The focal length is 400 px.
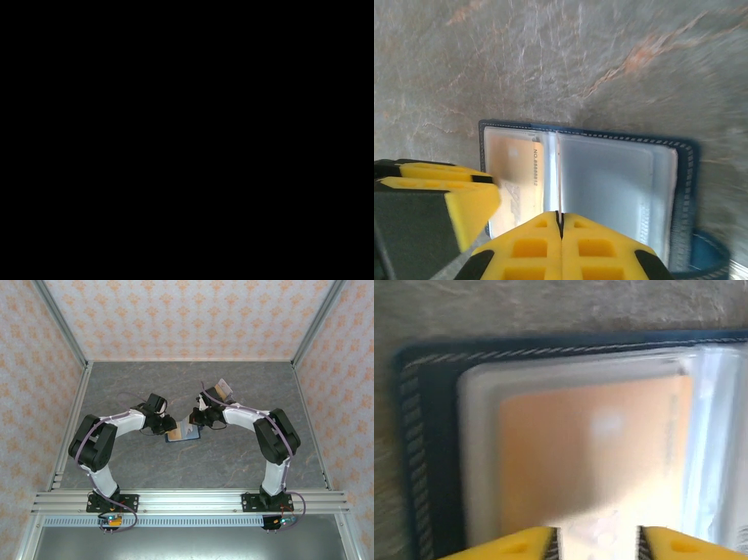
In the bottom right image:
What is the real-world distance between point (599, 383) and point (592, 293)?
21 millimetres

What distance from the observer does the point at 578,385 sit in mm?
93

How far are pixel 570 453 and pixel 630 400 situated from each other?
19 millimetres

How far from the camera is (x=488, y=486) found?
9.6 cm

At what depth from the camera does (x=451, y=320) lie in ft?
0.27

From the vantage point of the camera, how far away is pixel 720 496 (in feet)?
0.39

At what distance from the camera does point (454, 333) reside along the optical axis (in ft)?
0.27

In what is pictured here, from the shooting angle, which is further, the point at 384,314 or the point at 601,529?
the point at 601,529

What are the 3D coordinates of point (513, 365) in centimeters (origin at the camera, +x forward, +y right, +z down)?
(9.0, -1.0, -1.2)

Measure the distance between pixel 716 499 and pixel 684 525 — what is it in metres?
0.01

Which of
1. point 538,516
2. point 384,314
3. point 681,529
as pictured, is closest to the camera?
point 384,314

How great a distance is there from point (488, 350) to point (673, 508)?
0.223ft

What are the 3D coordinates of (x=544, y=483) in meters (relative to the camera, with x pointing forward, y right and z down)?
(0.096, -0.004, 0.015)

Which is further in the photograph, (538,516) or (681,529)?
(681,529)

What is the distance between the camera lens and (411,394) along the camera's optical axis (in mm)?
83

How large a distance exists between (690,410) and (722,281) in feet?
0.12

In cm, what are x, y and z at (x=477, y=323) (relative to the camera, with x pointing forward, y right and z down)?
(8.4, -1.7, -2.0)

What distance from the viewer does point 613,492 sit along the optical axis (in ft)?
0.34

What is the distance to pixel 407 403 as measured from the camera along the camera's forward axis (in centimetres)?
8.3

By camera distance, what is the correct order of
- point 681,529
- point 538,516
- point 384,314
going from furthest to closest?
point 681,529, point 538,516, point 384,314

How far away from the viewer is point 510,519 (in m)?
0.10

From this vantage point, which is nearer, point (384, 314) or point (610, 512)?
point (384, 314)
